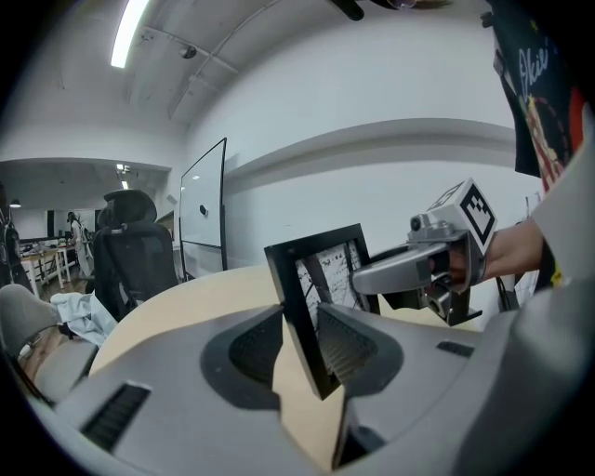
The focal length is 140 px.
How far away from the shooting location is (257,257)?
1195 millimetres

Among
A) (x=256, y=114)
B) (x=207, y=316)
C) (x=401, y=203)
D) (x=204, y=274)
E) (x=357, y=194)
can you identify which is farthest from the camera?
(x=204, y=274)

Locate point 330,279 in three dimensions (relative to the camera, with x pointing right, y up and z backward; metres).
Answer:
(0.028, -0.036, -0.116)

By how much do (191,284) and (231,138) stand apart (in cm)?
129.4

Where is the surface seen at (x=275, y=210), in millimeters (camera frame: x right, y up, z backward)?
(-168, 209, -1046)

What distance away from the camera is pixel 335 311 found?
0.09 m

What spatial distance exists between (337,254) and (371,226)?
698 millimetres

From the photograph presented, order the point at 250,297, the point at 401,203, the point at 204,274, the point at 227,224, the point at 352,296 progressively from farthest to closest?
1. the point at 204,274
2. the point at 227,224
3. the point at 401,203
4. the point at 250,297
5. the point at 352,296

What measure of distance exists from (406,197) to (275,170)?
90.1 centimetres

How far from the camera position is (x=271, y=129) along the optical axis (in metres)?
0.83

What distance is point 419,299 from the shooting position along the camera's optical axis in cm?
14.1

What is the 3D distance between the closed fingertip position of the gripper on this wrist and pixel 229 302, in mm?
413

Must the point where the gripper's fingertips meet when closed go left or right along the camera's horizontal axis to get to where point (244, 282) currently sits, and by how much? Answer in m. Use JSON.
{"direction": "left", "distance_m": 0.245}

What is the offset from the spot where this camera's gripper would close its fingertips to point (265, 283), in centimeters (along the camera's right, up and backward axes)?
(-14.6, -14.1, -46.7)

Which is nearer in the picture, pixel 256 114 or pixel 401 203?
pixel 401 203

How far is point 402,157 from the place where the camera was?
23.01 inches

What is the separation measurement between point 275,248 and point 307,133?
851 millimetres

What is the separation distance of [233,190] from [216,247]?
637 millimetres

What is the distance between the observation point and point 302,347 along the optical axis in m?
0.09

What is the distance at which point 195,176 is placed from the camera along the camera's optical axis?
121.1 centimetres

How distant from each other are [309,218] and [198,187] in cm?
114.4

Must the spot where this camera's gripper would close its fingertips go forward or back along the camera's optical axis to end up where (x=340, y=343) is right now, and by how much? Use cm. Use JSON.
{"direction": "back", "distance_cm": 3.5}

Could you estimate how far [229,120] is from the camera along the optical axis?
1.10 metres

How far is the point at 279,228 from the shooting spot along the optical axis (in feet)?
3.42

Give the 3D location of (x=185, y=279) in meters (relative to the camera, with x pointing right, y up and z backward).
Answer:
(-1.561, -0.578, -1.604)

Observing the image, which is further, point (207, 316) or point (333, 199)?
point (333, 199)

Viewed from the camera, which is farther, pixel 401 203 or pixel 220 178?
pixel 220 178
